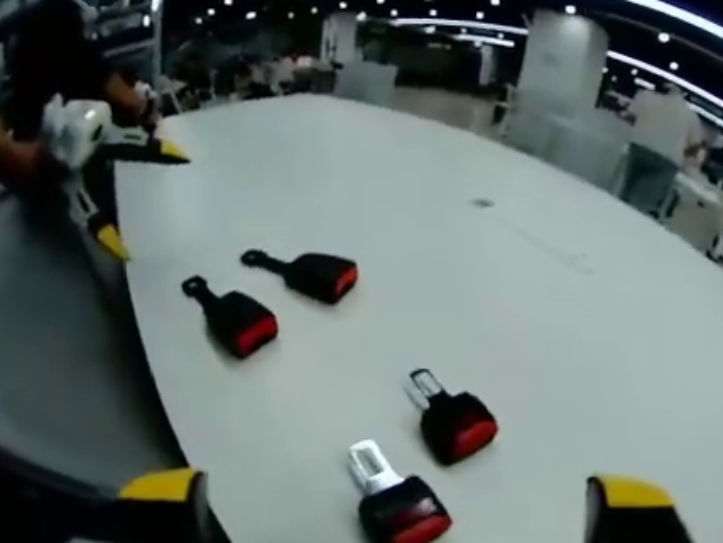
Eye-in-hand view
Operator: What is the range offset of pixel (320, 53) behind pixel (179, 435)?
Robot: 179.2 inches.
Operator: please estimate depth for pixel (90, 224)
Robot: 11.9 inches.
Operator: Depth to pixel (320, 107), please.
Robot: 59.0 inches.
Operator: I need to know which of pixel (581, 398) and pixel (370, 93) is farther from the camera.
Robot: Pixel (370, 93).
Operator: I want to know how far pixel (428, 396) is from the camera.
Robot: 11.1 inches.
